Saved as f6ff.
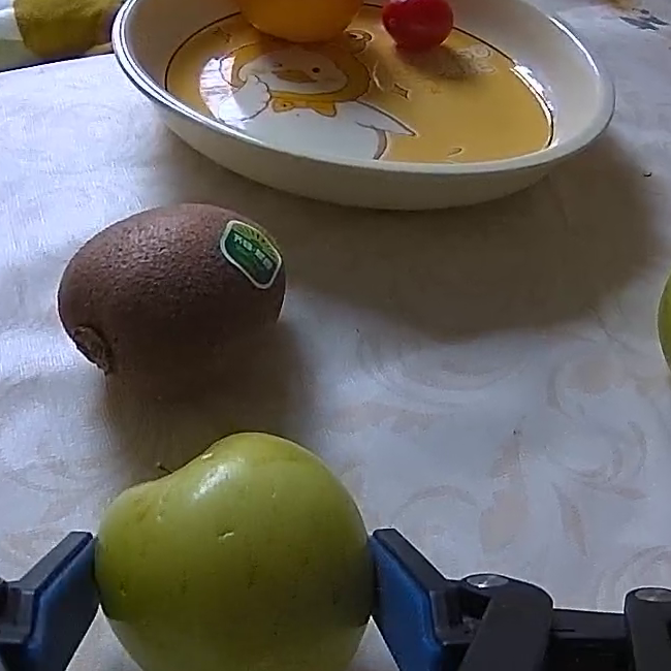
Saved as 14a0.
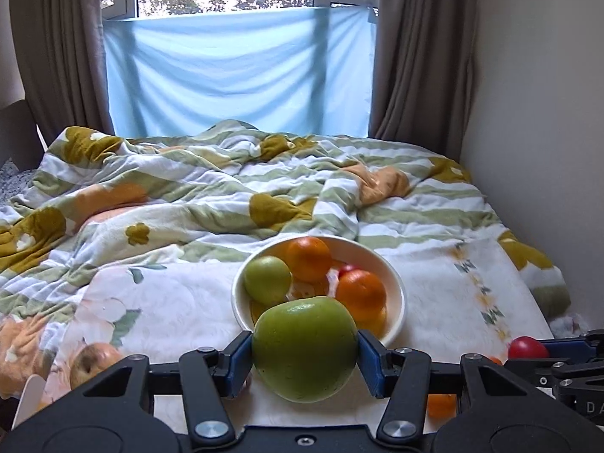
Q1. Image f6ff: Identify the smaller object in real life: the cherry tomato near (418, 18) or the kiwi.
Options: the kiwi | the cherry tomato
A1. the cherry tomato

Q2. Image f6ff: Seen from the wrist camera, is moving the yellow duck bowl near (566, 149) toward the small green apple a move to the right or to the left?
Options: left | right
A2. left

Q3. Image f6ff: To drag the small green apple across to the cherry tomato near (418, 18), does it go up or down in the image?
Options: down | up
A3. up

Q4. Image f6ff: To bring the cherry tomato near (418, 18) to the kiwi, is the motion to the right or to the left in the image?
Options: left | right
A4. left

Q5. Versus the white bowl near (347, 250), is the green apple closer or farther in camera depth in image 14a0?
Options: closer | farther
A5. closer

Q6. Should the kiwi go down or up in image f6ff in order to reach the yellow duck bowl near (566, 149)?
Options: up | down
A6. up

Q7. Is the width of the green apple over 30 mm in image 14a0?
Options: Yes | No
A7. Yes

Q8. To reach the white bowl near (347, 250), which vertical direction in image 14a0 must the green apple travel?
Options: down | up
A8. up

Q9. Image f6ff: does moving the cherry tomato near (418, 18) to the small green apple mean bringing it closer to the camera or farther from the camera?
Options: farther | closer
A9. closer

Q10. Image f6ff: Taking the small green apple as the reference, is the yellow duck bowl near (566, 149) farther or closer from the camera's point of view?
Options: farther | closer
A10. farther

